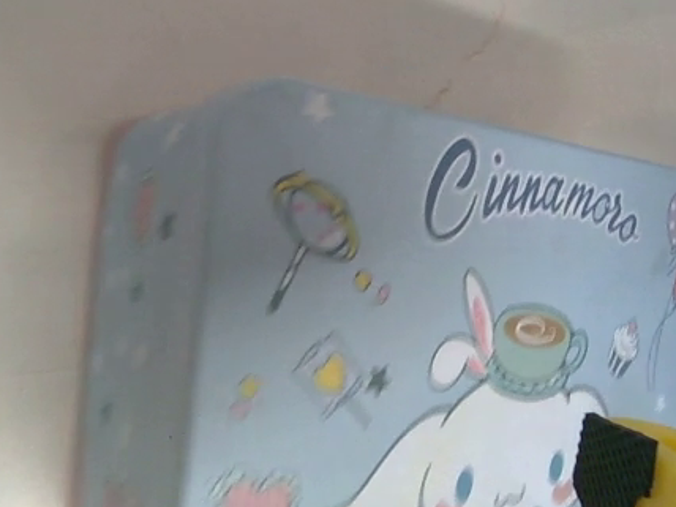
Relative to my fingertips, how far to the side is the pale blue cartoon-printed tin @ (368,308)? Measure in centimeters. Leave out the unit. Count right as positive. 2.0
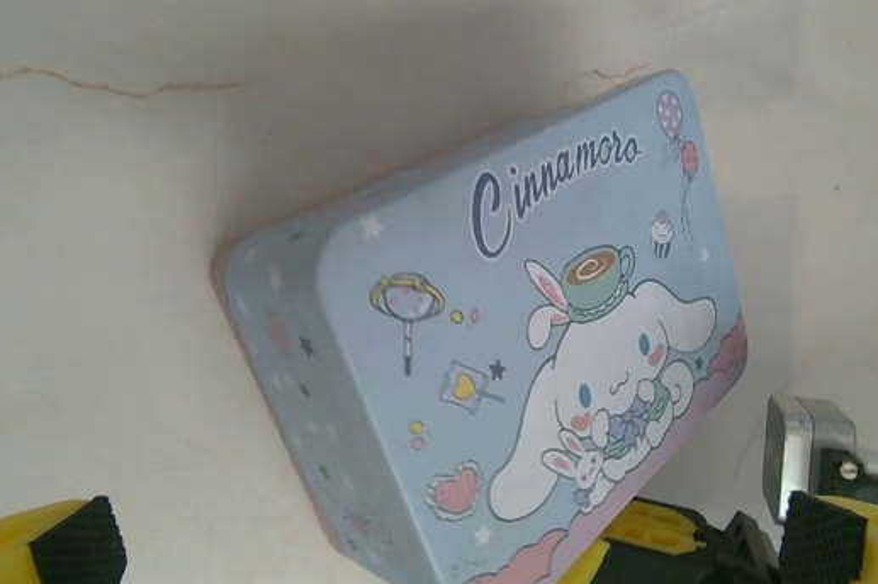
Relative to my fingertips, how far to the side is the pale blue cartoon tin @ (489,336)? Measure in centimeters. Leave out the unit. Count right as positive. 1.2
